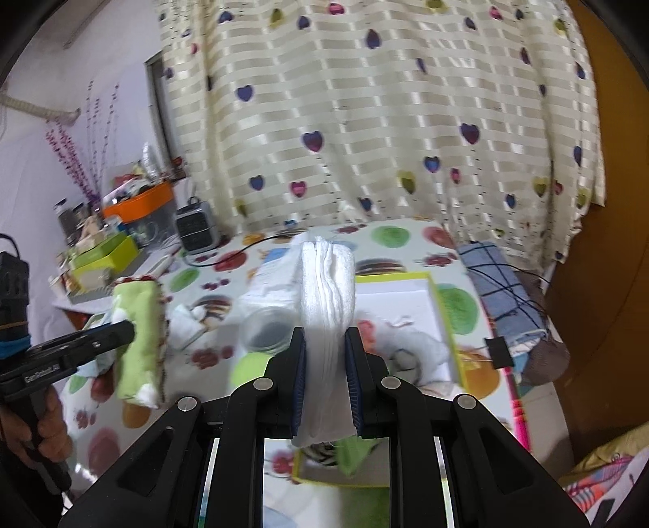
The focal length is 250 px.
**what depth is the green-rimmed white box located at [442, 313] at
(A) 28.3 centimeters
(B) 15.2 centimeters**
A

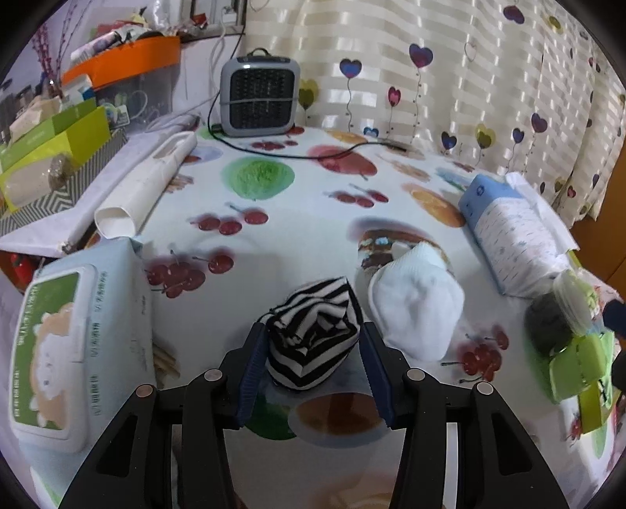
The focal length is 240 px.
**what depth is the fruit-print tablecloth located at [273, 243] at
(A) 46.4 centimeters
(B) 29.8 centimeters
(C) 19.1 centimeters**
C

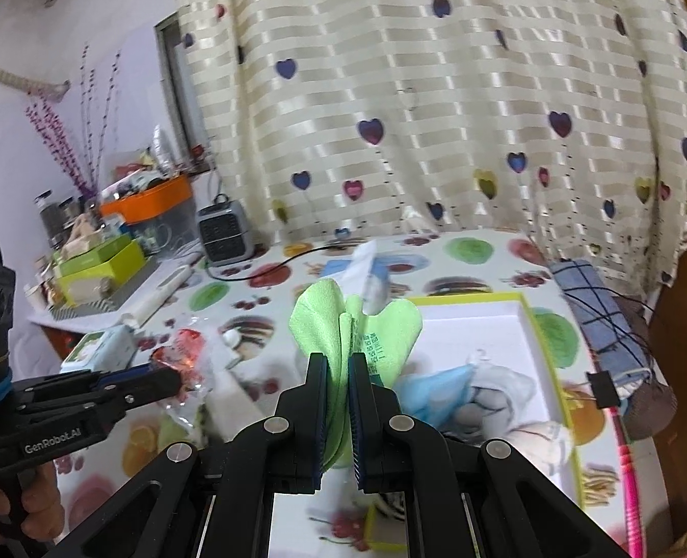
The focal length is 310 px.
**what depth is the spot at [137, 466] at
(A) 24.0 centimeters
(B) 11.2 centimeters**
A

